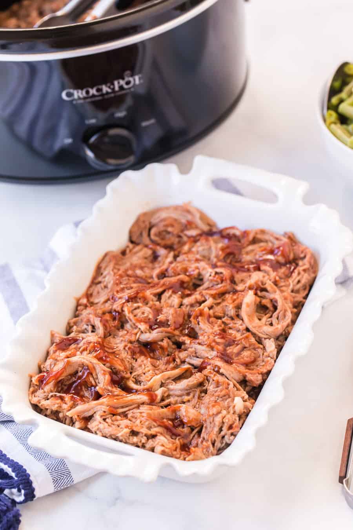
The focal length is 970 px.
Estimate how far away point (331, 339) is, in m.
0.988
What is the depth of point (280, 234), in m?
1.037
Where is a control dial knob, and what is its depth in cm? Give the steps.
Position in the image: (110, 149)
Opposite edges: (84, 152), (135, 145)
Apparent size = √((135 - 84)² + (152 - 145)²) = 51 px
True size ≈ 5.6 cm
Depth = focal length · true size / apparent size = 970 · 5.6 / 51 = 106.5 cm
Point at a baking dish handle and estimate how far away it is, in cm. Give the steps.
Position in the image: (93, 455)
Opposite edges: (30, 435), (157, 475)
Apparent size = √((157 - 30)² + (475 - 435)²) = 133 px
True size ≈ 11.2 cm
Depth = focal length · true size / apparent size = 970 · 11.2 / 133 = 81.7 cm
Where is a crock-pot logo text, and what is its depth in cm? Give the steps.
Position in the image: (104, 88)
Opposite edges: (62, 98), (142, 79)
Apparent size = √((142 - 62)² + (98 - 79)²) = 82 px
True size ≈ 8.7 cm
Depth = focal length · true size / apparent size = 970 · 8.7 / 82 = 102.9 cm
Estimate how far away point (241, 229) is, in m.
1.058
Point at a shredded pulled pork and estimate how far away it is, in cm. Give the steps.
Position in the image: (175, 333)
Opposite edges: (69, 424), (292, 234)
Apparent size = √((292 - 69)² + (424 - 234)²) = 293 px
True size ≈ 28.1 cm
Depth = focal length · true size / apparent size = 970 · 28.1 / 293 = 93.0 cm
